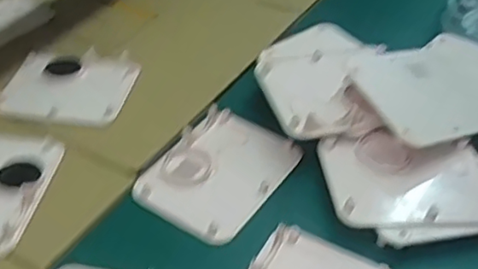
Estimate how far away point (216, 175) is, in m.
0.492
